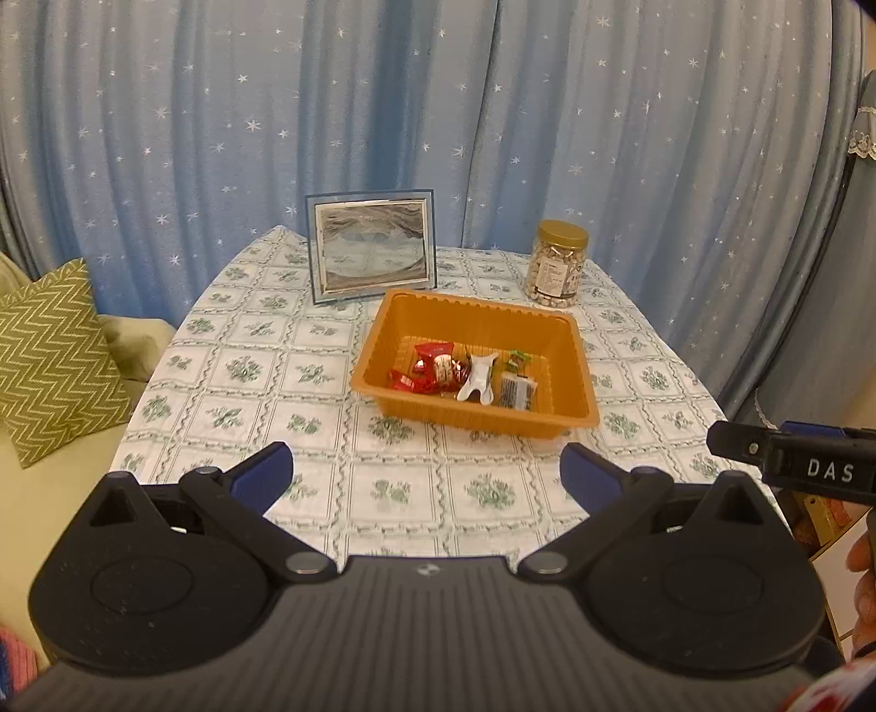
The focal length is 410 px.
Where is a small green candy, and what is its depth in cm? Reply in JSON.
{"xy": [519, 359], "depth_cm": 56.3}
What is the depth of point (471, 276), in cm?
78.6
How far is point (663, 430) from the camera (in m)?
0.48
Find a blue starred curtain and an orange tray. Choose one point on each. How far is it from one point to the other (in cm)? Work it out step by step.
Blue starred curtain: pixel (438, 110), depth ≈ 71.3 cm
Orange tray: pixel (542, 329), depth ≈ 56.8 cm
Difference in the image plane ≈ 46.4 cm
Depth difference = 71.3 - 56.8 = 14.5 cm
Total distance = √(difference in the image plane² + depth difference²) = √(46.4² + 14.5²) = 48.6 cm
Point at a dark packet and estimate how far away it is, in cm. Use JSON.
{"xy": [516, 392], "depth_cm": 49.3}
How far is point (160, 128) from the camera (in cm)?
67.1
